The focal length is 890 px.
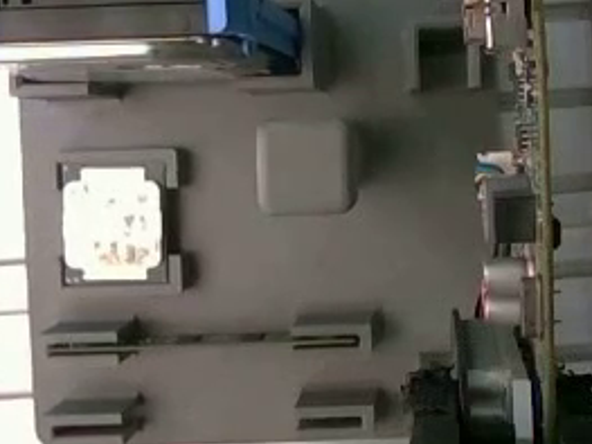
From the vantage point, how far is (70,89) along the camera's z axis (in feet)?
1.251

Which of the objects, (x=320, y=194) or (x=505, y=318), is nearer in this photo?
(x=505, y=318)

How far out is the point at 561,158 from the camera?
39.6cm

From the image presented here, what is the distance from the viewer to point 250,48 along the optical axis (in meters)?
0.282

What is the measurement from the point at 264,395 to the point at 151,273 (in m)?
0.076

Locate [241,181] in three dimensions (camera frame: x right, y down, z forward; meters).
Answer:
(-0.023, -0.019, 0.415)

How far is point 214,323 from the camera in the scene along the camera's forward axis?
42.3 centimetres

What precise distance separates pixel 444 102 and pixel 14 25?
0.641 ft

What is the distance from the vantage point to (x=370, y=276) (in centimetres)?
41.1

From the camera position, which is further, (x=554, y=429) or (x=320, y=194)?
(x=320, y=194)

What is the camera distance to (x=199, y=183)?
1.370ft

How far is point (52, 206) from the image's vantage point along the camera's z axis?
42.5 centimetres

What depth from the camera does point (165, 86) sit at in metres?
0.415

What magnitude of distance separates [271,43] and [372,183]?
4.40 inches

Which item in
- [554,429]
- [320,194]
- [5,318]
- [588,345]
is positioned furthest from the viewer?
[5,318]

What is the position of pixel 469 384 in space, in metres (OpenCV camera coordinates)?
(0.028, 0.026, 0.141)

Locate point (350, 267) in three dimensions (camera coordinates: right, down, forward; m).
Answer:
(0.026, 0.020, 0.412)

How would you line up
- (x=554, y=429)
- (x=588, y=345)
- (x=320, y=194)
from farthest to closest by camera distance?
(x=588, y=345)
(x=320, y=194)
(x=554, y=429)

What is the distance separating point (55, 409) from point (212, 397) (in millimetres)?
68

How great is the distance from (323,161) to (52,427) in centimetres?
21.4

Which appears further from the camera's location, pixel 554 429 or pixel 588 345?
pixel 588 345

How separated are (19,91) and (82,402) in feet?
0.472

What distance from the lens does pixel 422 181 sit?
0.403 meters
